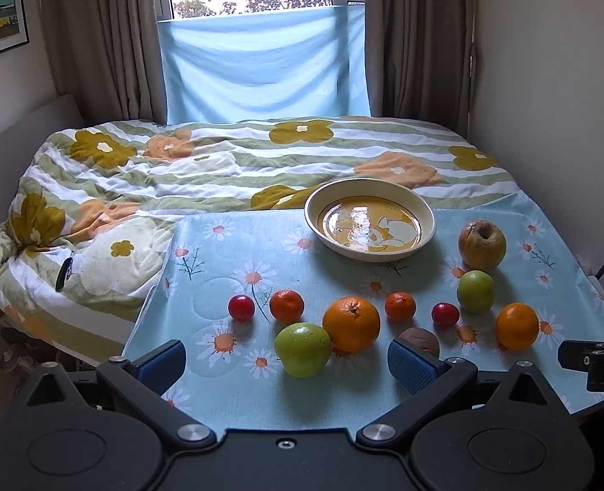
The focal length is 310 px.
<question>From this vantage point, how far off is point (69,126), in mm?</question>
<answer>It's about 1201mm away.</answer>
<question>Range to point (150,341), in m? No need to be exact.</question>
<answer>Roughly 0.31m from the viewpoint.</answer>
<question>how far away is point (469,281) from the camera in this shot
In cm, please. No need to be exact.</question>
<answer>Its depth is about 33cm.</answer>
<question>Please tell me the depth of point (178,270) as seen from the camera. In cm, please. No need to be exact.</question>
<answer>Roughly 42cm from the viewpoint.</answer>
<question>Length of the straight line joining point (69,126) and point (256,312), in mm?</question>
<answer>Just about 1578mm.</answer>
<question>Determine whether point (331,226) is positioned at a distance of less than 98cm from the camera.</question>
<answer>Yes.</answer>
